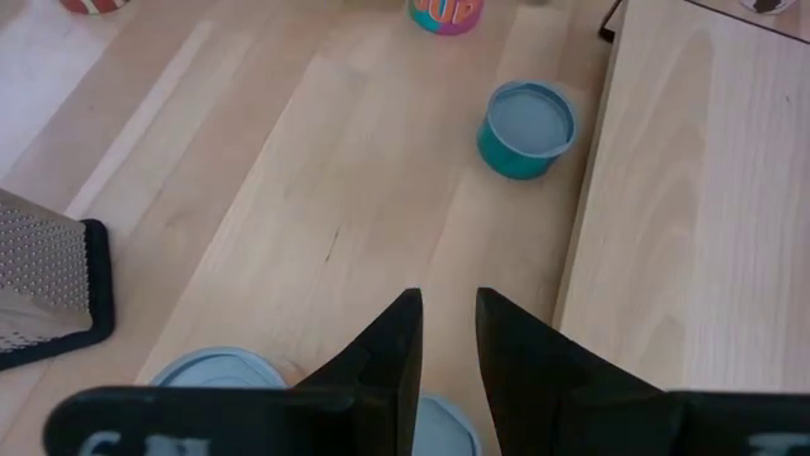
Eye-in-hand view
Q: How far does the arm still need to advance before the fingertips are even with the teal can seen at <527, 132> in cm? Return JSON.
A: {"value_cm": 20}
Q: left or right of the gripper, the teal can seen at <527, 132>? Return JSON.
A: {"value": "right"}
